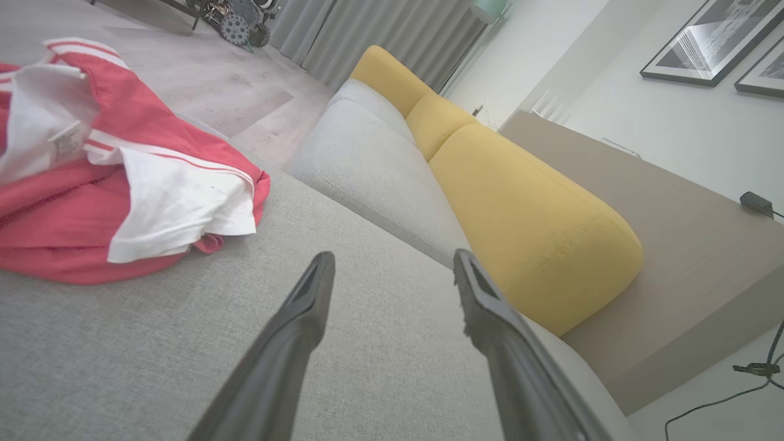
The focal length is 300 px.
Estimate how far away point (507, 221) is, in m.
0.920
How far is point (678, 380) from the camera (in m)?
0.784
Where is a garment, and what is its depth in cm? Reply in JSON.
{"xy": [135, 155], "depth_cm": 19.1}
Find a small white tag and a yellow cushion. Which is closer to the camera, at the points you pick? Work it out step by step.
Small white tag: pixel (66, 141), depth ≈ 17.5 cm
Yellow cushion: pixel (556, 247), depth ≈ 75.2 cm
Depths: 17.5 < 75.2
Closer: small white tag
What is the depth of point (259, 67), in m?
2.248
